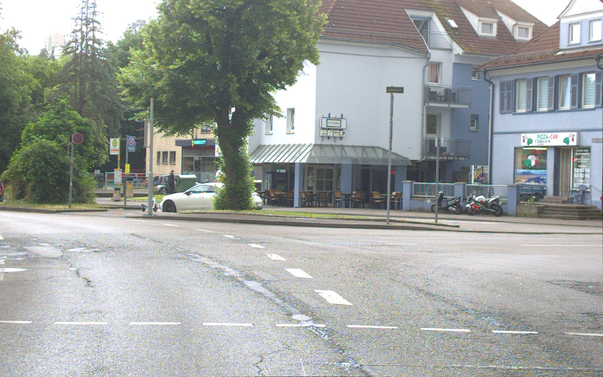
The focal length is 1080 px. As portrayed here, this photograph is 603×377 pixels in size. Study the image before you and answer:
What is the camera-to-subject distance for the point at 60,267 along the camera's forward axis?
54.0 feet

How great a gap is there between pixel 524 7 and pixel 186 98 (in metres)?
34.0

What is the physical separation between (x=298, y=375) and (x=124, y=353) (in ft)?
5.33

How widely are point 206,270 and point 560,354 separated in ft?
25.5

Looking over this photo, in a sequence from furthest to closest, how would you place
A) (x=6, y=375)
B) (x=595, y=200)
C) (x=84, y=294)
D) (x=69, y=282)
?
(x=595, y=200) → (x=69, y=282) → (x=84, y=294) → (x=6, y=375)

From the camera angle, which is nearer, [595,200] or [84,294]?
[84,294]

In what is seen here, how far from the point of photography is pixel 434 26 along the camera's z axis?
63.0 meters

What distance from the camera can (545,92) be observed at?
2041 inches

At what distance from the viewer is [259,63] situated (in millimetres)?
37000

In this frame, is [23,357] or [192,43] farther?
[192,43]

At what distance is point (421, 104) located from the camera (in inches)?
2295

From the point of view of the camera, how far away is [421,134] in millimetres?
58318

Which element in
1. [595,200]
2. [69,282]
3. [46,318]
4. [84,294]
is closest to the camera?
[46,318]

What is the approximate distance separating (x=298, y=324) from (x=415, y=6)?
173ft

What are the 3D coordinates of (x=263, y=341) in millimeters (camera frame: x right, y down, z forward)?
(-327, 1400, 9700)

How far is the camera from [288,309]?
1203 cm

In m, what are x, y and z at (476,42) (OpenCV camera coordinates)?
(10.02, -7.95, 60.77)

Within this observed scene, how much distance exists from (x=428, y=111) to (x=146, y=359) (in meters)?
50.7

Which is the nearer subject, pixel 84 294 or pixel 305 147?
pixel 84 294

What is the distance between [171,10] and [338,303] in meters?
24.4

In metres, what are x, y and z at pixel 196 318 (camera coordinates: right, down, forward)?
(-1.04, 1.35, 10.91)

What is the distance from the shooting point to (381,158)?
60.3m

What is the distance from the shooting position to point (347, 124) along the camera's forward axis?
5678cm
